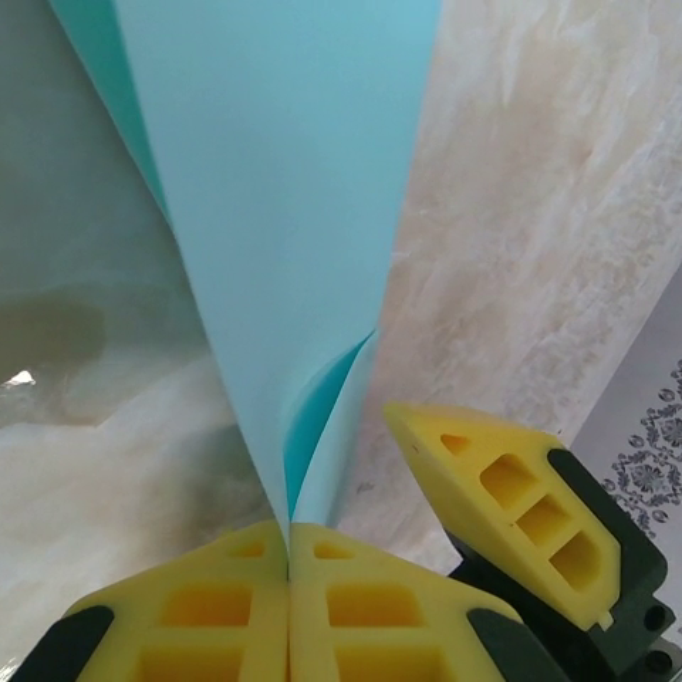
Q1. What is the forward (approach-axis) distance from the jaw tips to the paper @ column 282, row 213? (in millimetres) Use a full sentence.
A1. The along-axis distance from the fingertips to the paper @ column 282, row 213 works out to 45 mm.

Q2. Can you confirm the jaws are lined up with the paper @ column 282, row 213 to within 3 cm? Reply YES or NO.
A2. NO.

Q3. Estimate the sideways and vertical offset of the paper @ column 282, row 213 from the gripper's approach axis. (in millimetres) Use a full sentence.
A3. To line the gripper up with the paper @ column 282, row 213 in its own frame, it should move 2 mm to the left and 46 mm up.

